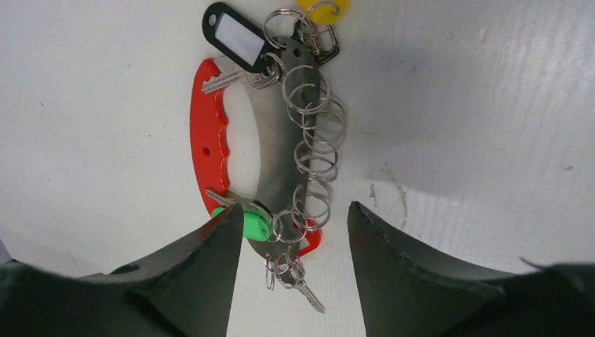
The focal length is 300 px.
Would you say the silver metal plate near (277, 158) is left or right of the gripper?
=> My answer: left.
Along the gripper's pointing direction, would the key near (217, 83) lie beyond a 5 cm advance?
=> yes
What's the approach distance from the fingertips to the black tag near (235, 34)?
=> Still 7.9 cm.
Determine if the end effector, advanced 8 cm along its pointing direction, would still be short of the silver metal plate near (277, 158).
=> no
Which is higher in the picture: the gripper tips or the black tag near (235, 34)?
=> In the picture, the black tag near (235, 34) appears higher than the gripper tips.
